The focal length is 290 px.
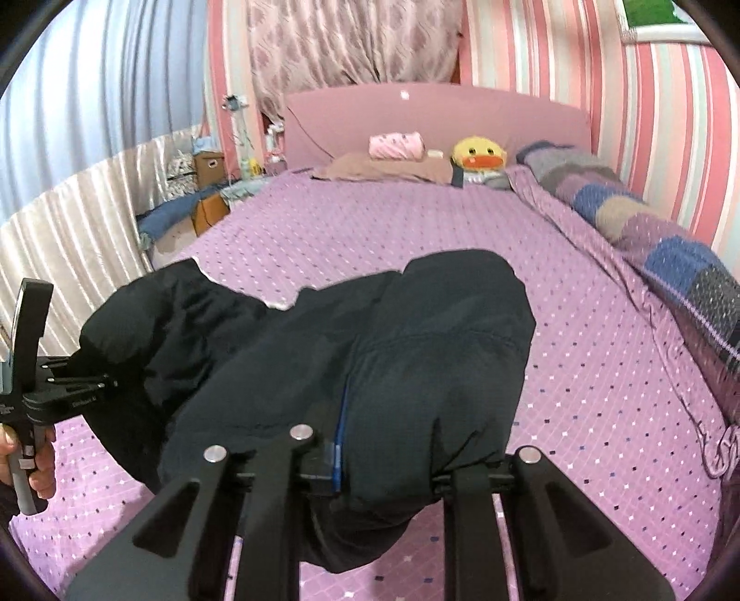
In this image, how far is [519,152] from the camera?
4.335ft

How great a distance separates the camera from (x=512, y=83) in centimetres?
119.8

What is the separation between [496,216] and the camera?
3.005ft

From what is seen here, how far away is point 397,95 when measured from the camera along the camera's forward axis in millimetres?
1341

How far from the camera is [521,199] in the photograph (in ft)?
3.518

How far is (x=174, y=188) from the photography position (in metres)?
1.561

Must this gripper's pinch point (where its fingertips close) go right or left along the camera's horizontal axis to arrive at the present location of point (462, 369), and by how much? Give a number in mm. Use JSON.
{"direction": "right", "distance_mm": 31}

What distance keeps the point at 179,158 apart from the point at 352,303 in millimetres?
2144

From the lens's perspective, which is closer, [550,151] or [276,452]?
[276,452]

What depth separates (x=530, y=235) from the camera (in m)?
0.791

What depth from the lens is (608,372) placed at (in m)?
0.358

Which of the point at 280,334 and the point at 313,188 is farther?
the point at 313,188

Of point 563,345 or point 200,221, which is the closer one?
point 563,345

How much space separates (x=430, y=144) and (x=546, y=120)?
765mm

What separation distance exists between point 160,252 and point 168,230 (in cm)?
14.4

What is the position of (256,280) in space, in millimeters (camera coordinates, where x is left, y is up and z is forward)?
(272, 55, 639)

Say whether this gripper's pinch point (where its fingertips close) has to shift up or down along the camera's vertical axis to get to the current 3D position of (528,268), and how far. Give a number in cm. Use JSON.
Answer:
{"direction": "up", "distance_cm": 12.6}

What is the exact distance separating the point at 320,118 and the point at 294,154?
308 millimetres

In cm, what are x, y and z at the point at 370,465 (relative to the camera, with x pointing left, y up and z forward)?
(0.0, -4.9, 7.7)

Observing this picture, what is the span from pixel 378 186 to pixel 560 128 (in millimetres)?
1238

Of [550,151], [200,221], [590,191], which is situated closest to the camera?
[590,191]

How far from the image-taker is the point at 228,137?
5.700 feet

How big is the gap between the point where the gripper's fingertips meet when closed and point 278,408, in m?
0.049

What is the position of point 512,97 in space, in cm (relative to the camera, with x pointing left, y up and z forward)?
(-83.2, 121.7, 120.1)

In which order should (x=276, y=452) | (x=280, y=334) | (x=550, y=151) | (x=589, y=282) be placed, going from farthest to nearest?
(x=550, y=151)
(x=589, y=282)
(x=280, y=334)
(x=276, y=452)

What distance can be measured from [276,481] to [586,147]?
2.037 metres

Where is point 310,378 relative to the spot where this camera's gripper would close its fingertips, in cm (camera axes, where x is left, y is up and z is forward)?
(3.2, -0.2, 1.1)
